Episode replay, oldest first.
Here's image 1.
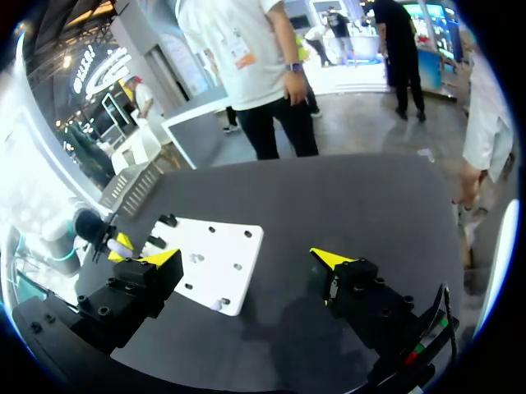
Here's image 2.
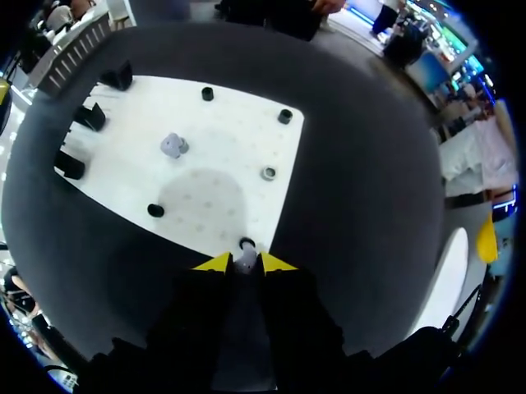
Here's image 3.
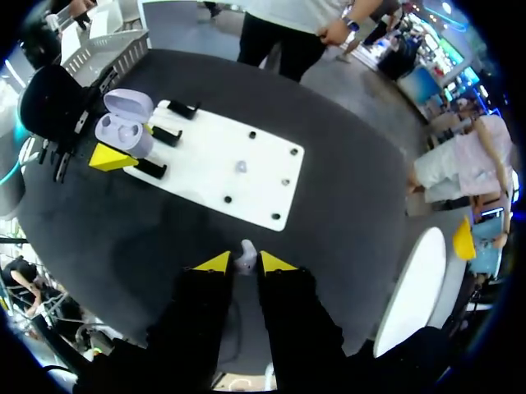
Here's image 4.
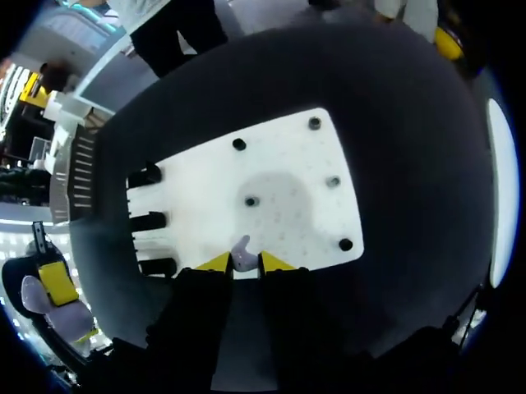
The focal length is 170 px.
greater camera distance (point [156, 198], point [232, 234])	Point [156, 198].
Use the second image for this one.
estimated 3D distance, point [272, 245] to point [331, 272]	68mm.
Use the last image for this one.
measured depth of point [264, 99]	181mm.
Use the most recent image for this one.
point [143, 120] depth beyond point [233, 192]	62mm.
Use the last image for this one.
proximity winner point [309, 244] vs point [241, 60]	Point [309, 244].
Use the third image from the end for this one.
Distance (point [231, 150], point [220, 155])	10mm.
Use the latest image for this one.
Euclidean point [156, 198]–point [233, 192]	114mm.
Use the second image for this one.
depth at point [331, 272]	145mm.
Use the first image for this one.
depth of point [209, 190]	435mm.
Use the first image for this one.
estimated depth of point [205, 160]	2015mm.
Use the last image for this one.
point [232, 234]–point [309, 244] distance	77mm.
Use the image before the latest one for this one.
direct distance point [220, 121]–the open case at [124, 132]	213mm.
